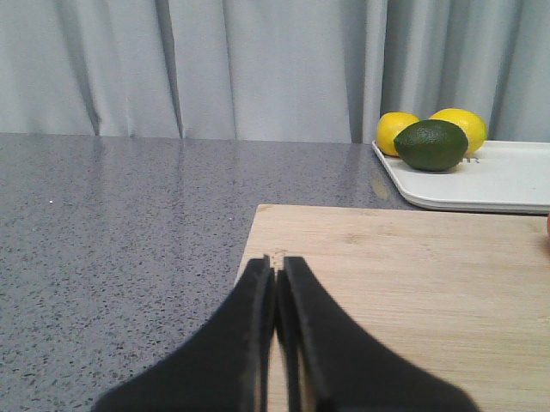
Q1. Compared with pixel x=496, y=165, is pixel x=485, y=389 farther from the camera? True or false?
A1. false

Q2. Which one is less deep in the scene, pixel x=186, y=223 or pixel x=437, y=300?
A2. Comparing pixel x=186, y=223 with pixel x=437, y=300, the nearer to the camera is pixel x=437, y=300.

Q3. Give me the range from the camera to pixel x=46, y=378. (Unit: cm)
A3. The depth at pixel x=46, y=378 is 21.2 cm.

Q4. What's the distance from my viewpoint to pixel x=392, y=213? (Unit: cm)
A4. From the lens, pixel x=392, y=213 is about 37.7 cm away.

Q5. Checking: how far is pixel x=186, y=227 from my camera right now? (Unit: cm)
A5. Pixel x=186, y=227 has a depth from the camera of 38.0 cm.

